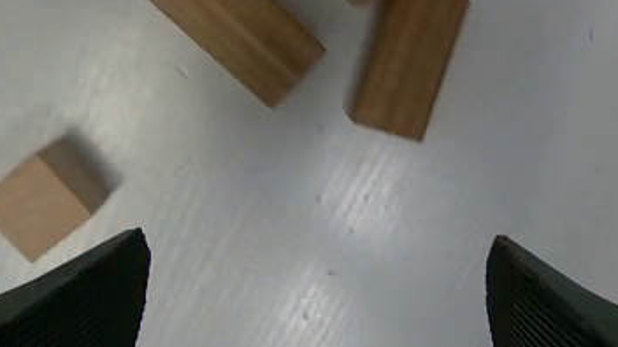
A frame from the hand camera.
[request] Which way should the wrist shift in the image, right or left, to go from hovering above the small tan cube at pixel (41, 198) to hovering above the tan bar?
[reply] right
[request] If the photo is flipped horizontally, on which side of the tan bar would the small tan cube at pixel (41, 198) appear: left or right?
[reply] right
